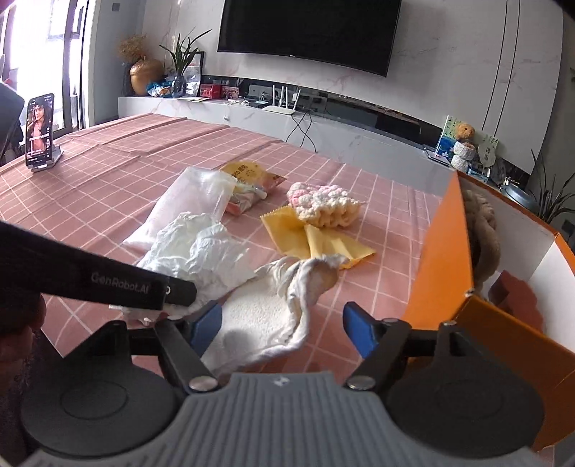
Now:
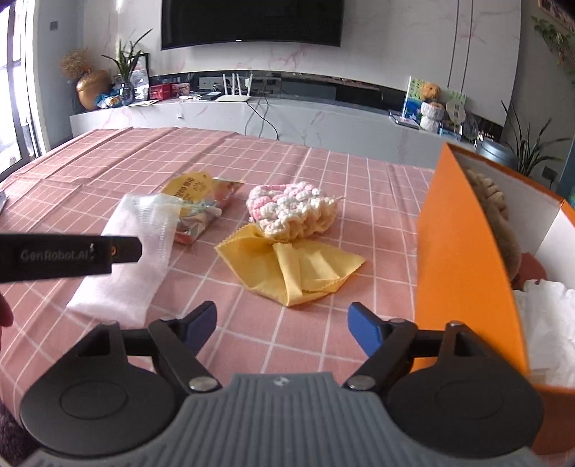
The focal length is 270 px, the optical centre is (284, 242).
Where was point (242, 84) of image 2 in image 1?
[289, 97]
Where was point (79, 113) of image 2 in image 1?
[129, 96]
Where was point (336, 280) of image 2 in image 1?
[350, 259]
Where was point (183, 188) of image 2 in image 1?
[237, 172]
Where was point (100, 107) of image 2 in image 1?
[150, 94]
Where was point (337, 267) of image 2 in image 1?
[353, 252]
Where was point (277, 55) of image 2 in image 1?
[327, 76]
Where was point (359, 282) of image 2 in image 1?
[368, 266]
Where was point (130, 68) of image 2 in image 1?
[185, 63]
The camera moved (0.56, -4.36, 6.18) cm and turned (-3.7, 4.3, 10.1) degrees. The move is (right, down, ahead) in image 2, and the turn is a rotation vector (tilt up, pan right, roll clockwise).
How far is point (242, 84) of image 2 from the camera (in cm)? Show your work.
In image 1: (289, 97)
Lens distortion: too large to triangulate
Depth by eye ≈ 146.8 cm
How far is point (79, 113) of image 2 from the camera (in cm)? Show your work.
In image 1: (129, 96)
Lens distortion: too large to triangulate
Depth by eye ≈ 158.8 cm
